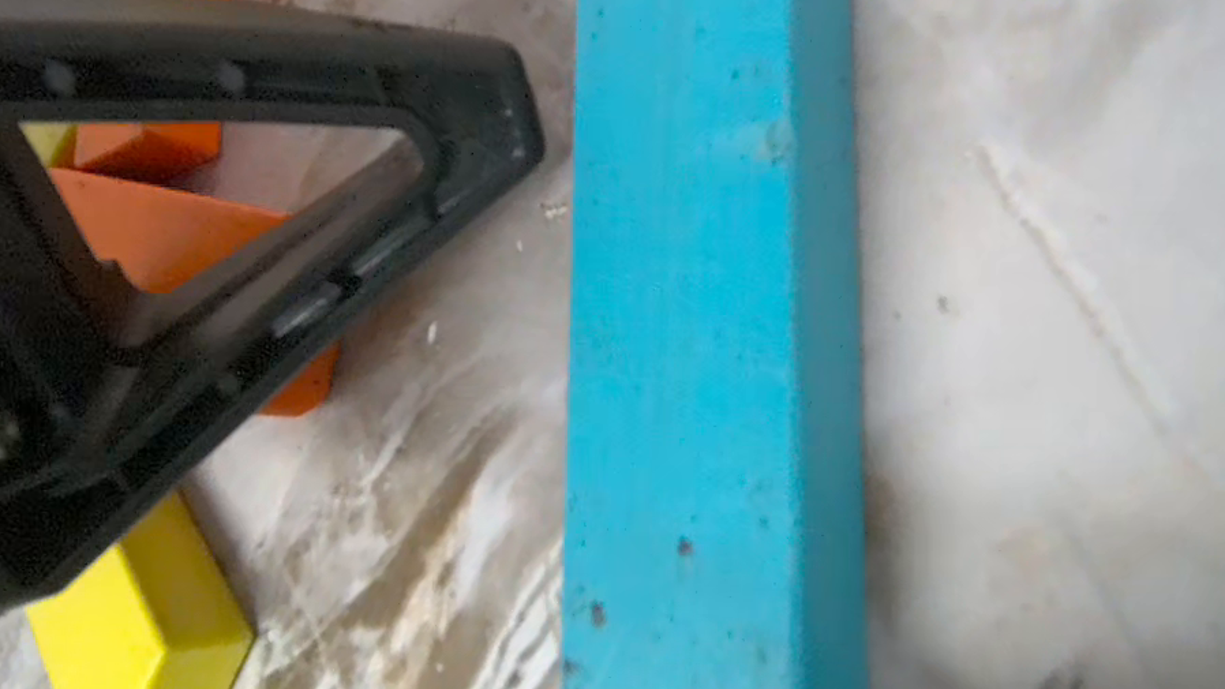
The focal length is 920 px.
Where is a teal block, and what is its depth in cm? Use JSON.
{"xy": [716, 460], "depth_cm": 8.7}
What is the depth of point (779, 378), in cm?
8.5
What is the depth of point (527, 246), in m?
0.13
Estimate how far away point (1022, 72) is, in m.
0.09
